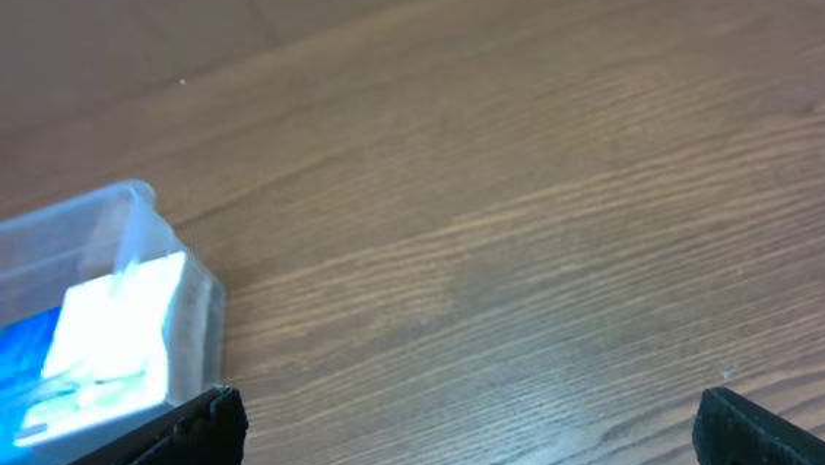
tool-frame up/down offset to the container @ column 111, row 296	8.5 centimeters down.
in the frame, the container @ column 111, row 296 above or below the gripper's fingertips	Above.
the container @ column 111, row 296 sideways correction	22.5 centimeters to the left.
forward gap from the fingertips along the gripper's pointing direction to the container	18.4 centimeters.
